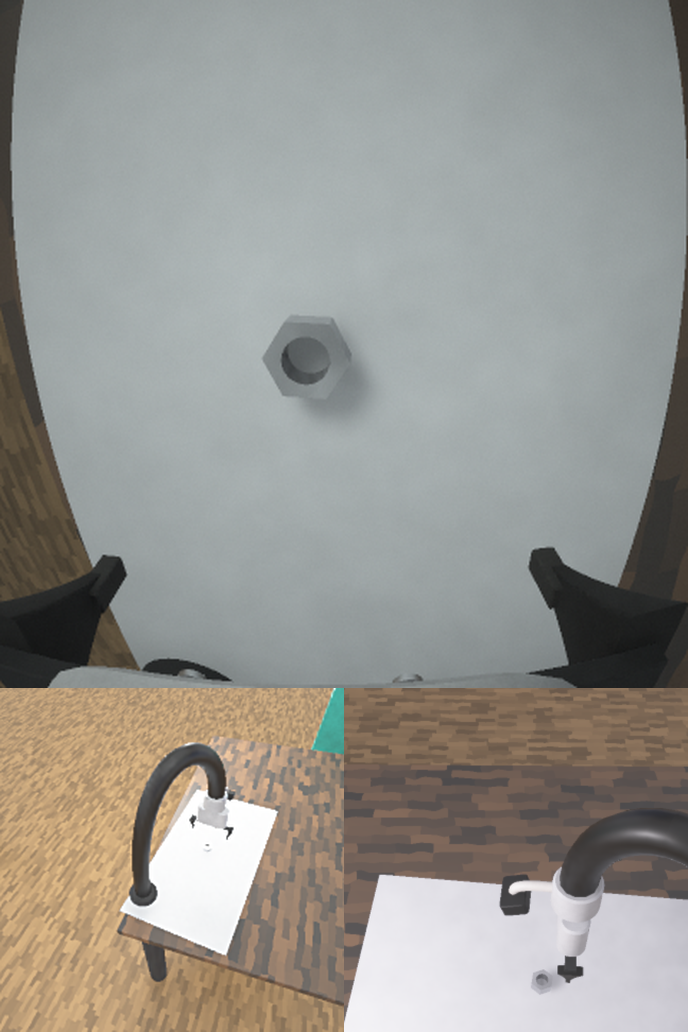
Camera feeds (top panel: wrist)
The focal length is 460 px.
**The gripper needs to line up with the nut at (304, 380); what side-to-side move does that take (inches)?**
Maybe 0.5 inches to the left.

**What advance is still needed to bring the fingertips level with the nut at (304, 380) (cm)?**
10.0 centimetres forward.

